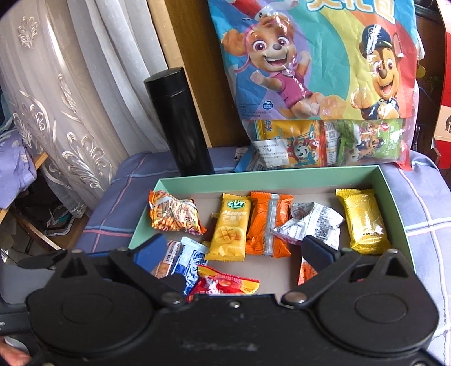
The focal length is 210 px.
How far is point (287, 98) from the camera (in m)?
0.289
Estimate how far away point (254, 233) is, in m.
0.283
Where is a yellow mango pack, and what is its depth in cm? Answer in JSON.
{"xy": [230, 228], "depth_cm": 29.5}
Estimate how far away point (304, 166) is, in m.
0.354
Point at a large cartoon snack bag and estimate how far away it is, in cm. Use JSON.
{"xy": [318, 84], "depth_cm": 26.6}
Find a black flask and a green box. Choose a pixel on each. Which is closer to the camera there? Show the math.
Black flask: pixel (180, 124), depth ≈ 30.8 cm
Green box: pixel (391, 204), depth ≈ 22.5 cm
Comparison: 22.5 < 30.8
Closer to the camera: green box
